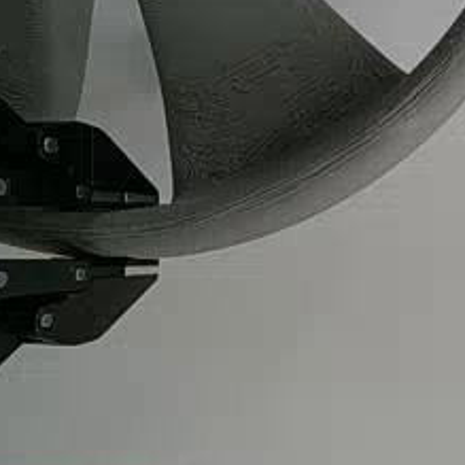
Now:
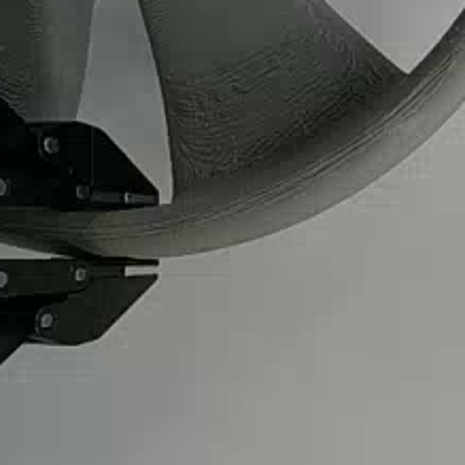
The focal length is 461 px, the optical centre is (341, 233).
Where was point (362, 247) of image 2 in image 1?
[342, 256]
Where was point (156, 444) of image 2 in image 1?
[151, 438]
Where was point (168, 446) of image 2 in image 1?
[163, 439]
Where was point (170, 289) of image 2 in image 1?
[170, 290]
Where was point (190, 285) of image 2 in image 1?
[185, 290]
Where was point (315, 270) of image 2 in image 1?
[300, 277]
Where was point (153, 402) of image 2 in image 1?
[150, 398]
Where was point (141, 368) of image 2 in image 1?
[138, 367]
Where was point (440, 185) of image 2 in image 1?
[412, 202]
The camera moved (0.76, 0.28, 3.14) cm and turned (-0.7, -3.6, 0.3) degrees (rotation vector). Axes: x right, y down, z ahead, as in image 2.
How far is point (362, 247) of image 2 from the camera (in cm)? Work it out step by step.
Same point in image 1: (342, 256)
Lens distortion: small
Without the rotation = (342, 256) rotated by (0.7, 3.6, -0.3) degrees = (371, 250)
Disparity in x = 371 − 362 = 9 px, too small to triangulate
Estimated depth ≈ 25.9 cm
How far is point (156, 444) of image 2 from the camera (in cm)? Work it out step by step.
Same point in image 1: (151, 438)
Lens distortion: small
Without the rotation = (151, 438) rotated by (0.7, 3.6, -0.3) degrees = (186, 428)
Disparity in x = 186 − 156 = 30 px
Pixels from centre = 186 − 341 = -155 px
Depth = (focal length × move right − pixels from centre × move ahead) / disparity = (461 × 0.76 − (-155) × 3.14) / 30 = (350.36 − (-486.7)) / 30 = 837.06 / 30 = 27.9 cm
